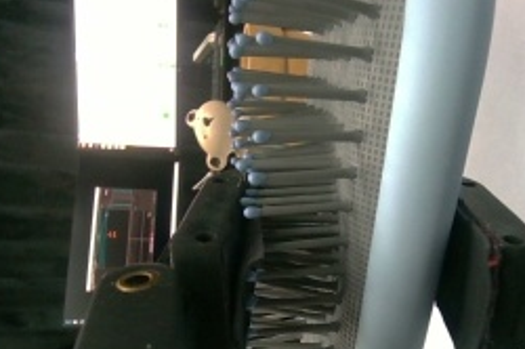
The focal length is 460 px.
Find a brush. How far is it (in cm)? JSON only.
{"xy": [351, 133], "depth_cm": 9.2}
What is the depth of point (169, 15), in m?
1.634
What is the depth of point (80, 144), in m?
1.615
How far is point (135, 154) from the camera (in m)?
1.630
